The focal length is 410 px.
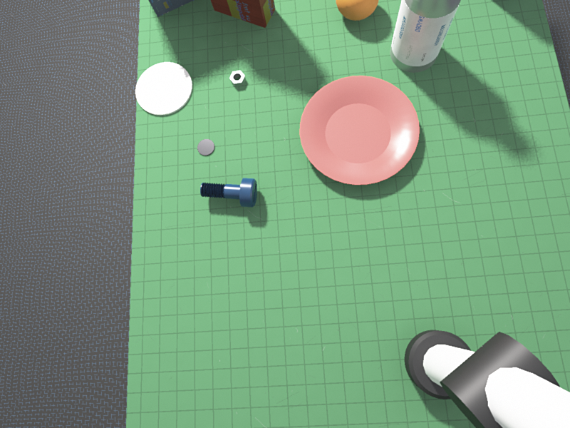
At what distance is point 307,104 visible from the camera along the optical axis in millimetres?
567

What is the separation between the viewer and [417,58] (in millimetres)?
551

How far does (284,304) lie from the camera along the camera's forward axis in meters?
0.52

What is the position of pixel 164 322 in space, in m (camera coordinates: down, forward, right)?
(0.139, 0.533, -0.155)

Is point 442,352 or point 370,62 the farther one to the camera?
point 370,62

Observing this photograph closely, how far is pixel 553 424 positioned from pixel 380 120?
41.8 centimetres

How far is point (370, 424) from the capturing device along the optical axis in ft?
1.58

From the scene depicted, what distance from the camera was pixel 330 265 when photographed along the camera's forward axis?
530mm

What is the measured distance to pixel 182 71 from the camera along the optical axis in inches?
24.28

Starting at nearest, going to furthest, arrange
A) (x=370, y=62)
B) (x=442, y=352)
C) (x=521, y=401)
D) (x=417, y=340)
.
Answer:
(x=521, y=401) → (x=442, y=352) → (x=417, y=340) → (x=370, y=62)

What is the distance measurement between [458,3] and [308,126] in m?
0.23

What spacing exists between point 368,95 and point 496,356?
38.3cm

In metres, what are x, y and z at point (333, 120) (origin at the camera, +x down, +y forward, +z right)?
(-0.129, 0.573, 0.068)

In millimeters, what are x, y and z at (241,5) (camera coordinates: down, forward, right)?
(-302, 598, -64)

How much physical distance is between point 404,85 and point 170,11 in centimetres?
38.1

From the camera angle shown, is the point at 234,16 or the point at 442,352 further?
the point at 234,16

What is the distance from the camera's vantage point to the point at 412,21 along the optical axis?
49.4cm

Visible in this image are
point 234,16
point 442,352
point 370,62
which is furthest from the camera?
point 234,16

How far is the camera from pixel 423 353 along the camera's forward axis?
461 mm

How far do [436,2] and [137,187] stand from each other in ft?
1.45

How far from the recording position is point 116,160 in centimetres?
129.2

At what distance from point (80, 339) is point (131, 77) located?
829 millimetres

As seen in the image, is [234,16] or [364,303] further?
[234,16]
